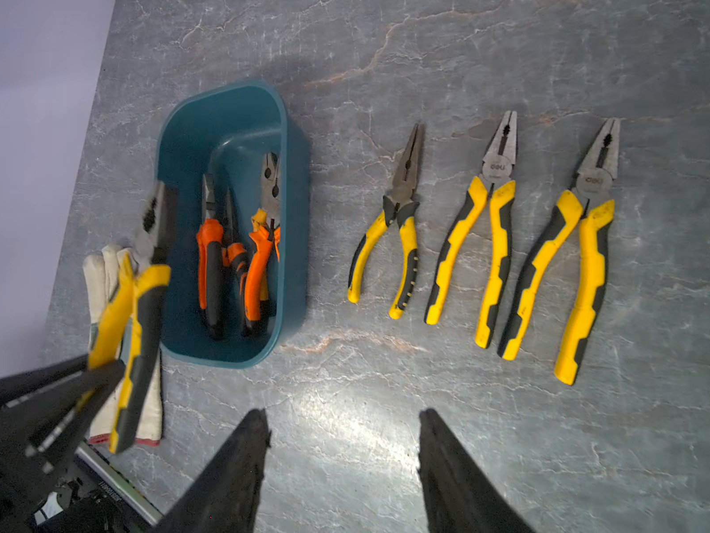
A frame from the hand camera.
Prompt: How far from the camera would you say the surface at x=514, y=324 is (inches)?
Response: 9.2 inches

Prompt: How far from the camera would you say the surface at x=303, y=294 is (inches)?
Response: 11.5 inches

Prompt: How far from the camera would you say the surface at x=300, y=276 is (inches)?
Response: 11.2 inches

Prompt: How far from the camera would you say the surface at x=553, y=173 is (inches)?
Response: 9.6 inches

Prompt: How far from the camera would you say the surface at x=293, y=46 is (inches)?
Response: 13.0 inches

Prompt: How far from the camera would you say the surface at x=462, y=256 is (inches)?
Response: 10.3 inches

